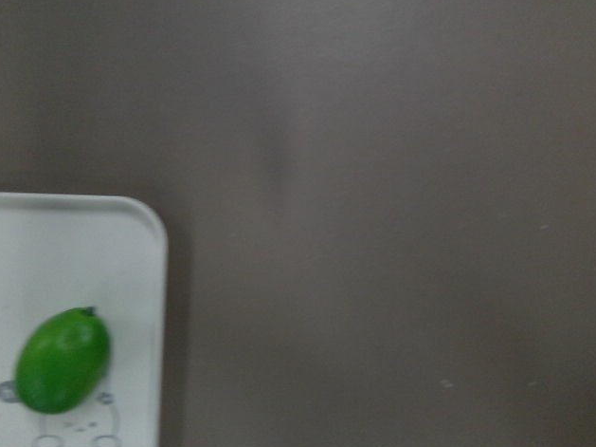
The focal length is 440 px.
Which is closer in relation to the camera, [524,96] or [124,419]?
[124,419]

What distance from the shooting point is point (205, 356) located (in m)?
0.33

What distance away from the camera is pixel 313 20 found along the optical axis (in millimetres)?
324

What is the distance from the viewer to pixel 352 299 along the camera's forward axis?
1.108 ft

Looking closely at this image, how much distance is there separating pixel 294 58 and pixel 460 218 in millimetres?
177

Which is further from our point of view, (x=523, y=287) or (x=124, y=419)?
(x=523, y=287)

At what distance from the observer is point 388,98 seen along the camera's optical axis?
33.3 cm

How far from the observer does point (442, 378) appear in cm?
34.8

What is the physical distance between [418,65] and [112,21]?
0.23 meters

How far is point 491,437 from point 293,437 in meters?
0.16

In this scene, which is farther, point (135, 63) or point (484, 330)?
point (484, 330)

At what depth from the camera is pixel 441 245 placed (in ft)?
1.12

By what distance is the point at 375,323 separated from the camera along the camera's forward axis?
34.1cm

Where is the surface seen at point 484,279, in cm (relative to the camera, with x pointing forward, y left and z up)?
(34.8, -14.8, -4.4)

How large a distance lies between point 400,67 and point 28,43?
268 millimetres

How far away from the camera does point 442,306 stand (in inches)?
13.59

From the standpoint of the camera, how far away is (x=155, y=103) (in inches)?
12.47

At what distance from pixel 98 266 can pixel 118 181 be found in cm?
6.3

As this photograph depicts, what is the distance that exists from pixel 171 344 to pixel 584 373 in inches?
13.15

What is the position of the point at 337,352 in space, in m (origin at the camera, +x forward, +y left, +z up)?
(0.339, -0.031, -0.100)

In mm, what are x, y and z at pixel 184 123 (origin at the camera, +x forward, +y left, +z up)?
(319, 83, 73)
